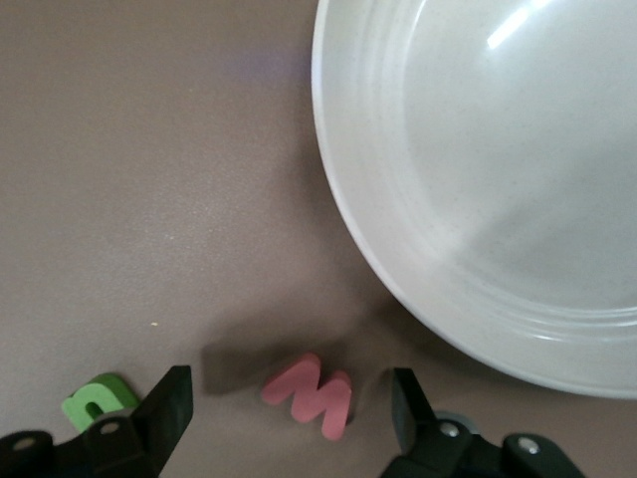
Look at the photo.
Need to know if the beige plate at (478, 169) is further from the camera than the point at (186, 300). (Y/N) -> N
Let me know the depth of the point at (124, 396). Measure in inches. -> 6.2in
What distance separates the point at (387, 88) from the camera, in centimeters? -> 12.9cm
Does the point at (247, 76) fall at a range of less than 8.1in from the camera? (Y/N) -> Y
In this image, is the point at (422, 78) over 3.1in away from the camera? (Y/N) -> Y
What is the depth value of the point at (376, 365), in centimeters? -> 15.2cm
